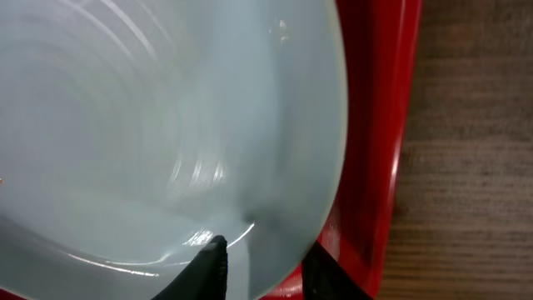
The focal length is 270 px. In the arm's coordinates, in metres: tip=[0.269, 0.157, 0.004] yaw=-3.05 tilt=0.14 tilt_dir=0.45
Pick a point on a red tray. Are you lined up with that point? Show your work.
Red tray: at (378, 21)
Spot straight below the gripper: (264, 242)
Error right in the image ≈ 0.028 m
Error up in the image ≈ 0.072 m
Image right, in the arm's axes = (cos(yaw), sin(yaw)) = (cos(-3.05), sin(-3.05)) = (-0.996, -0.091)
Image up, in the arm's axes = (-sin(yaw), cos(yaw)) = (0.091, -0.996)
Move = error right × image right + error up × image up = 0.028 × (-0.996, -0.091) + 0.072 × (0.091, -0.996) = (-0.021, -0.074) m
Goal = tip + move = (0.269, 0.157) + (-0.021, -0.074) = (0.248, 0.083) m
Distance to move = √((-0.021)² + (-0.074)²) = 0.077 m
Lined up (within 0.02 m)? 0.077 ≥ 0.02, so no
